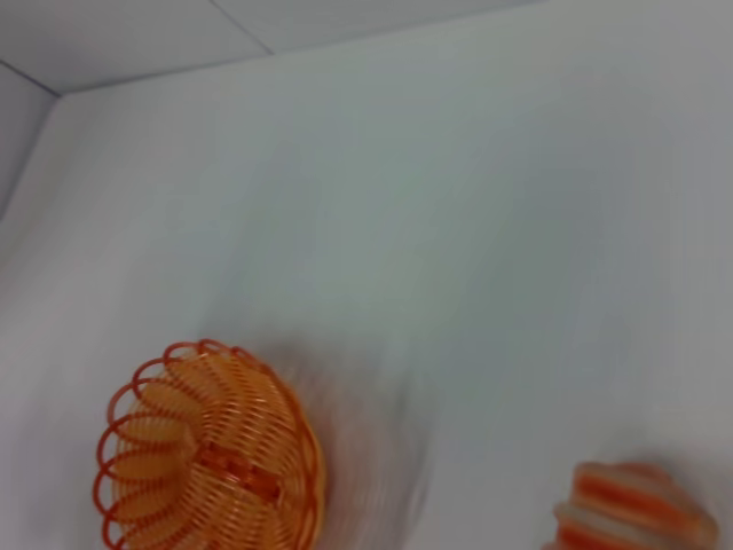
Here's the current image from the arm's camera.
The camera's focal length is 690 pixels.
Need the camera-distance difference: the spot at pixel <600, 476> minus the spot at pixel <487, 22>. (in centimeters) -16.9 cm
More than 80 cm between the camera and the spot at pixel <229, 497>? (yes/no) No
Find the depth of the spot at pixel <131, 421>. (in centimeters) 46.5 cm
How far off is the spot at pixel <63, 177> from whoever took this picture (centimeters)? 73.1 cm
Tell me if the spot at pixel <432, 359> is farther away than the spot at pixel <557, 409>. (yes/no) Yes
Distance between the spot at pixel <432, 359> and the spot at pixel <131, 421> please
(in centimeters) 21.8 cm
